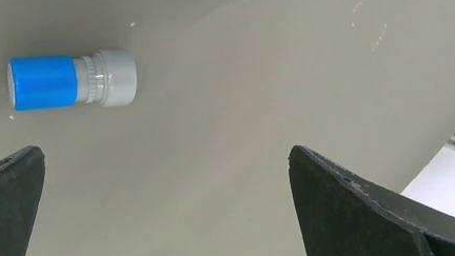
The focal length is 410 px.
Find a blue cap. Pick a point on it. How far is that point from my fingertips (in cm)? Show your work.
Where the fingertips would meet: at (165, 157), depth ≈ 14.9 cm
Blue cap: at (43, 82), depth ≈ 20.6 cm
Forward = object depth - fingertip depth = 20.6 - 14.9 = 5.7 cm
Right of the fingertips ≈ -6.2 cm
Down from the fingertips ≈ -3.0 cm
Distance = √(forward² + right² + down²) = √(5.7² + (-6.2)² + (-3.0)²) = 8.9 cm
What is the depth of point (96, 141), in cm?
25.8
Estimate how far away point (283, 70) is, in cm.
33.0
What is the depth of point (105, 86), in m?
0.22
